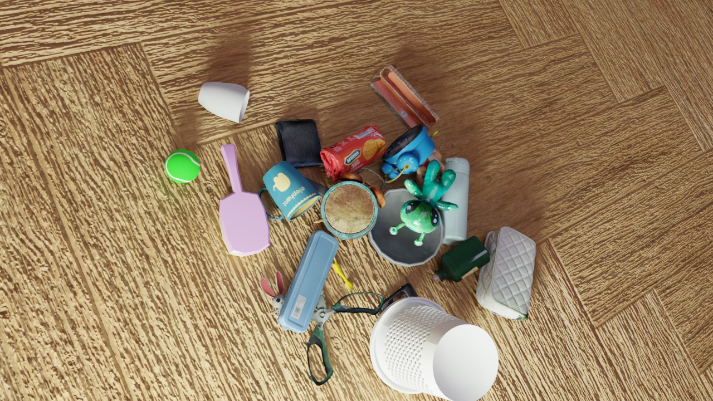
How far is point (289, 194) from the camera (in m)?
1.002
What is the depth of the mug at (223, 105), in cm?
106.8
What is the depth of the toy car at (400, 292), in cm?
108.2
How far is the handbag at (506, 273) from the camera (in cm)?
118.4
